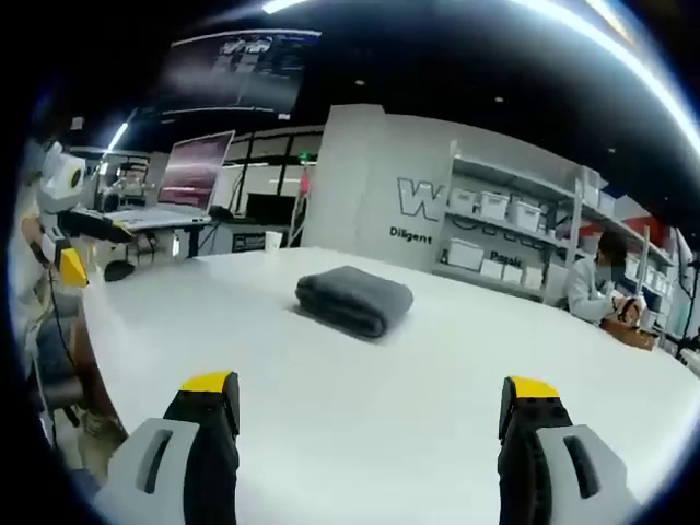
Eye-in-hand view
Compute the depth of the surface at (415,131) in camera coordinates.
~8.3ft.
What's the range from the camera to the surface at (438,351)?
~1.2ft.
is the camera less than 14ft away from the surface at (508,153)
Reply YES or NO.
YES.
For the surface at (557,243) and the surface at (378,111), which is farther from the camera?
The surface at (378,111).
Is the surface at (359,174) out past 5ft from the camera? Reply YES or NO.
YES.
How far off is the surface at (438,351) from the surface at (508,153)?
~10.0ft.
